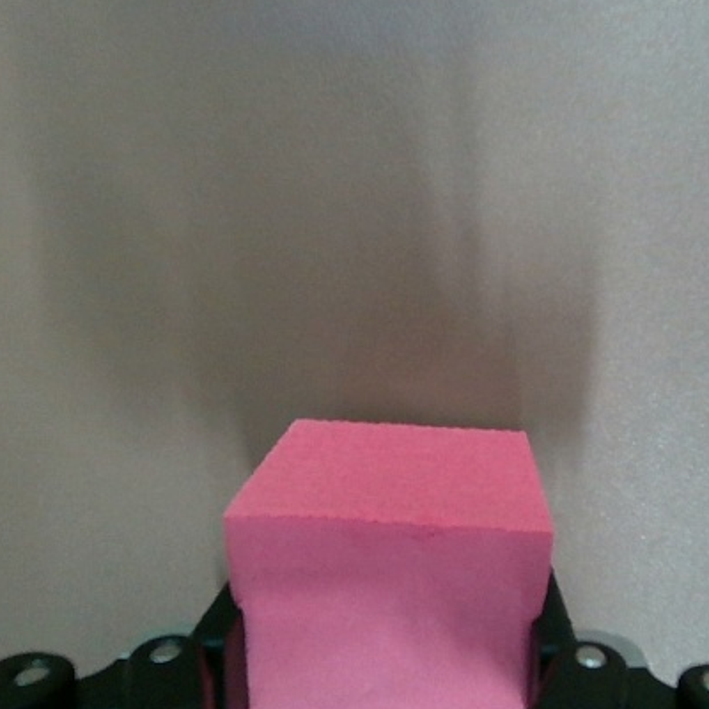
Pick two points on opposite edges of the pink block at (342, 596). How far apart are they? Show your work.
Physical size ≈ 5.8 cm
Edges: (234, 596), (543, 596)
Size in the image = 543 - 234 = 309 px
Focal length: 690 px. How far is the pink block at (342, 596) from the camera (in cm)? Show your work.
Depth = focal length × physical size / size in the image = 690 × 5.8 / 309 = 13.0 cm
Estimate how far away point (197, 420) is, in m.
0.191
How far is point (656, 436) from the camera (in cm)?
17.7
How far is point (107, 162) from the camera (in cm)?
17.9
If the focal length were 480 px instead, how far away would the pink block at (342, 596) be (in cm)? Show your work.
Depth = focal length × physical size / size in the image = 480 × 5.8 / 309 = 9.0 cm
